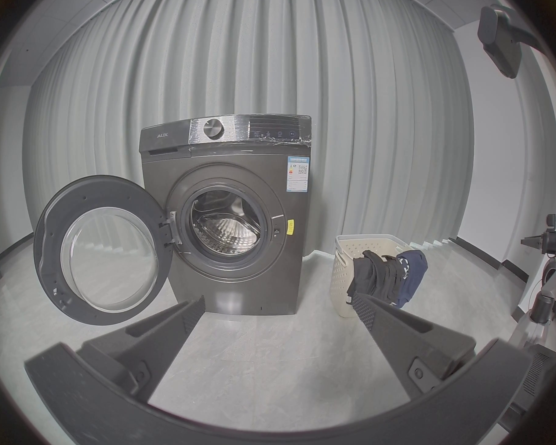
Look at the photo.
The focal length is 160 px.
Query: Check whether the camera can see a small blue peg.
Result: no
Query: How far is the point at (272, 350) away from the washer at pixel (239, 215)? If it isn't there, say "not visible".
Result: 0.658 metres
